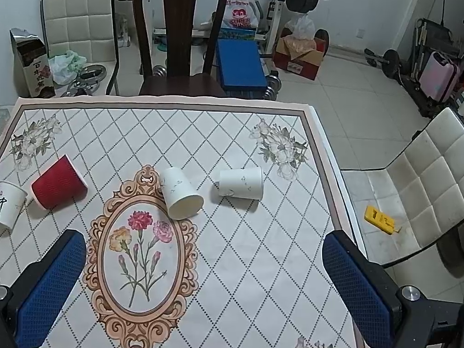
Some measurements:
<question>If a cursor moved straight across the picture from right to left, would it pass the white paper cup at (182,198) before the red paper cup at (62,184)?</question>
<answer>yes</answer>
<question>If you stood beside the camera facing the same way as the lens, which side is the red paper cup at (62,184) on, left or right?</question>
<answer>left</answer>
